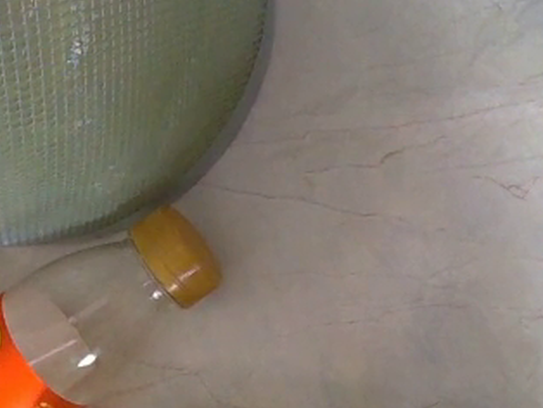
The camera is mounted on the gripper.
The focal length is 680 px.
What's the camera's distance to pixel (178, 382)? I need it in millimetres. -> Approximately 291 millimeters
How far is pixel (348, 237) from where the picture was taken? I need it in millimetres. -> Approximately 283 millimeters
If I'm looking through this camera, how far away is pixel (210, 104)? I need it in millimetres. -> Approximately 261 millimeters
